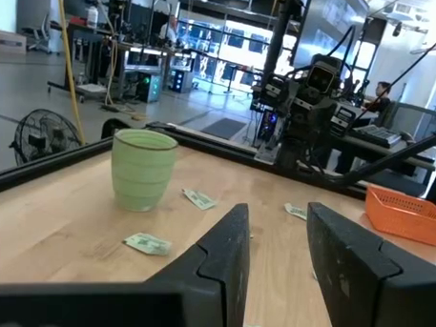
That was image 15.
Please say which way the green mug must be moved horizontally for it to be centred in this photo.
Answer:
Right.
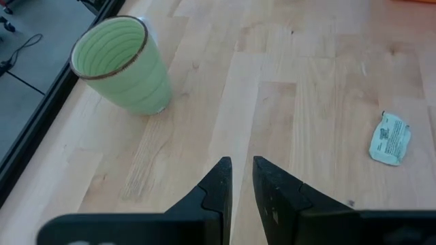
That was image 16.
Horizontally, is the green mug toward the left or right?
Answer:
Left.
